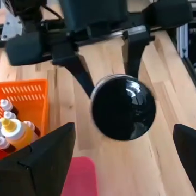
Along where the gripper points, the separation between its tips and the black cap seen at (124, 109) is 0.011 m.
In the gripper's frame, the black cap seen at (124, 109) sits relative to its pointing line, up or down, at 0.010 m up.
